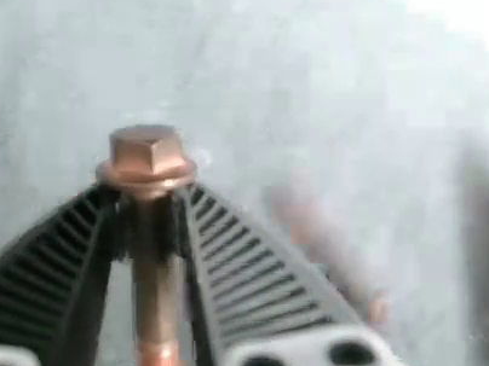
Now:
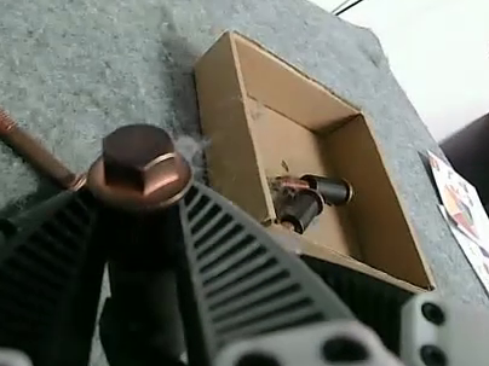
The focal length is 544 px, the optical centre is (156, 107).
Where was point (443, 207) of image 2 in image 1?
out of view
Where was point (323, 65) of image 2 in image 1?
out of view
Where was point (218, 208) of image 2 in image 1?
on the gripper
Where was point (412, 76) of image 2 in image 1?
out of view
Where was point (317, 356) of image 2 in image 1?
on the gripper
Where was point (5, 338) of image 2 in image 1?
on the gripper
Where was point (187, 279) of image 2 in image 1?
on the gripper
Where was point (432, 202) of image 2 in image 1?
out of view
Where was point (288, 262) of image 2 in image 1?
on the gripper
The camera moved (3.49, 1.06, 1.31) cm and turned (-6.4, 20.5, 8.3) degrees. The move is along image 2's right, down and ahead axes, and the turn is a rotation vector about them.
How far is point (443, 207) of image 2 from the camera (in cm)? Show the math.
Match in image 1: out of view, so can't triangulate
Estimated depth ≈ 51.6 cm
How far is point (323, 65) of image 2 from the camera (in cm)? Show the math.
Match in image 1: out of view, so can't triangulate
Estimated depth ≈ 54.2 cm
